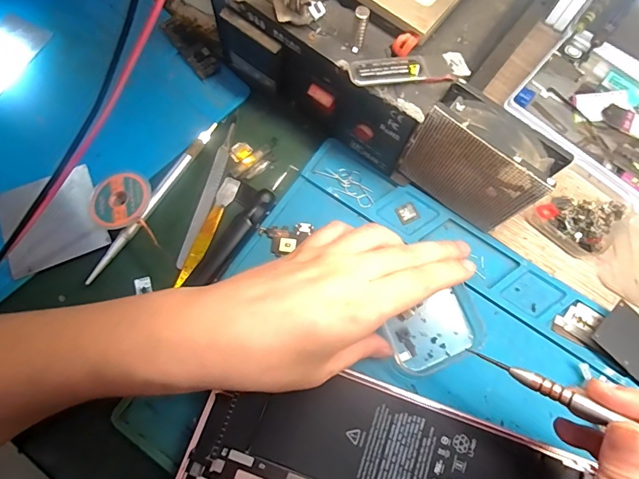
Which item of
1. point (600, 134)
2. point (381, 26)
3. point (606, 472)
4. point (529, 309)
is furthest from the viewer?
point (600, 134)

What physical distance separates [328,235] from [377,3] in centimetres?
13.6

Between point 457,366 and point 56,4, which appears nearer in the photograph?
point 457,366

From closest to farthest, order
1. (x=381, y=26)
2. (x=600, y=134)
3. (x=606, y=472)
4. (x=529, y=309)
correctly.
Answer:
1. (x=606, y=472)
2. (x=381, y=26)
3. (x=529, y=309)
4. (x=600, y=134)

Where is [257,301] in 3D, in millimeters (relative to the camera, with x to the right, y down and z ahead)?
(-31, 31, 208)

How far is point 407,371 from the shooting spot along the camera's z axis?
273 millimetres

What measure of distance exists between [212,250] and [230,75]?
146 millimetres

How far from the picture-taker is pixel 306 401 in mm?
267

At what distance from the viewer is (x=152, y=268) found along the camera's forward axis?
0.290m

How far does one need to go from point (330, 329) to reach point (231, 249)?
0.111 m

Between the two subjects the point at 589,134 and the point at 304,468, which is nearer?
the point at 304,468

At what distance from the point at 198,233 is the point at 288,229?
64mm

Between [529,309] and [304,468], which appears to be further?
[529,309]

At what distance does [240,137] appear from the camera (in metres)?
0.324

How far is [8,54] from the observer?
0.333 metres

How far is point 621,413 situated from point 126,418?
0.276 meters

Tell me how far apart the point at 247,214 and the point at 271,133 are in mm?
76

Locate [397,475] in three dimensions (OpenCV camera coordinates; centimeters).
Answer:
(4.8, 14.6, 25.6)

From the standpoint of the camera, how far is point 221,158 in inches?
12.50

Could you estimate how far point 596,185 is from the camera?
12.54 inches

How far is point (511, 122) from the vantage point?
0.233 metres

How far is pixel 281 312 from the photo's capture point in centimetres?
20.3

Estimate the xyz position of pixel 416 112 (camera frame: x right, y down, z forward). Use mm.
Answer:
(55, -72, 237)
